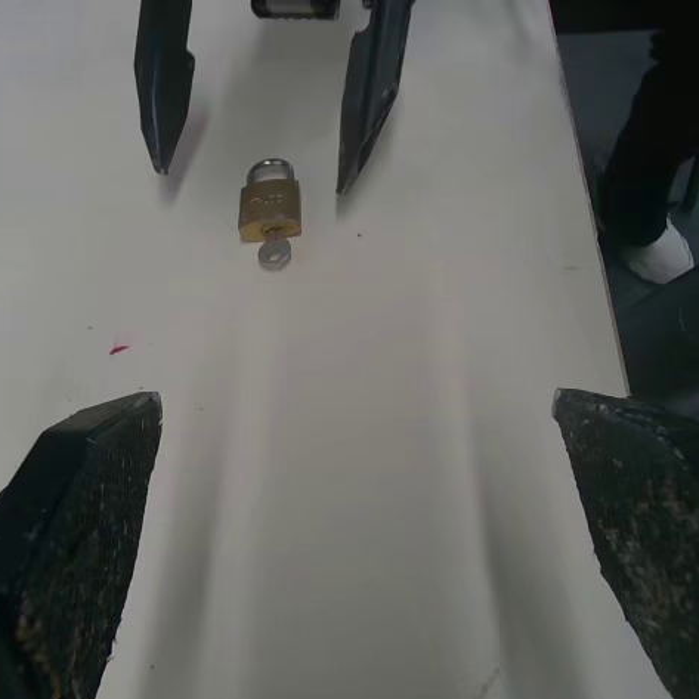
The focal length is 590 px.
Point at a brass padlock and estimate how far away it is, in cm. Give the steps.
Position in the image: (269, 213)
Edges: (241, 200), (299, 200)
Apparent span = 299 − 241 = 58 px
Actual span ≈ 2.3 cm
Depth = focal length × actual span / apparent span = 590 × 2.3 / 58 = 23.4 cm
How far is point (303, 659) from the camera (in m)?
0.153
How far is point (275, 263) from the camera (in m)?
0.225
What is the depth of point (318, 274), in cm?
21.9
